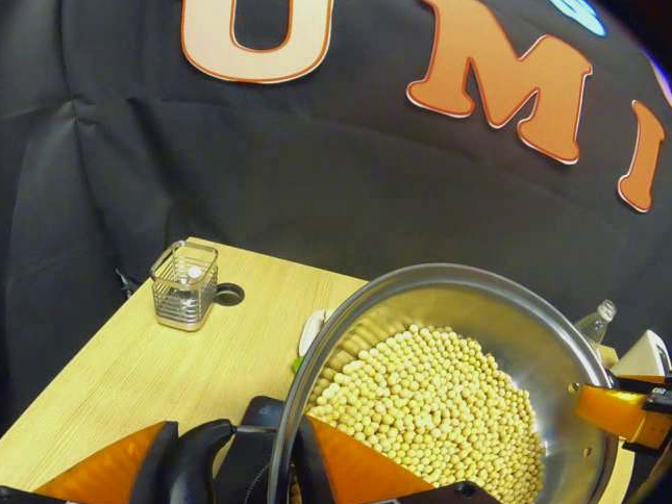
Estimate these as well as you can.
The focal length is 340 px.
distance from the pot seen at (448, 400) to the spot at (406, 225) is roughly twenty-one inches
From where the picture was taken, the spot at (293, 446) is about four inches away.
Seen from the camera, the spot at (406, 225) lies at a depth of twenty-seven inches.
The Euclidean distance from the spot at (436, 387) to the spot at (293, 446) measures five inches.
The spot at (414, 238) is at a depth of twenty-eight inches.
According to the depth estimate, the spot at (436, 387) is eight inches from the camera.
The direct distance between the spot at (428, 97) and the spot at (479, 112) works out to four inches.
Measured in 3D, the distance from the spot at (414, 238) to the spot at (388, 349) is twenty-one inches.
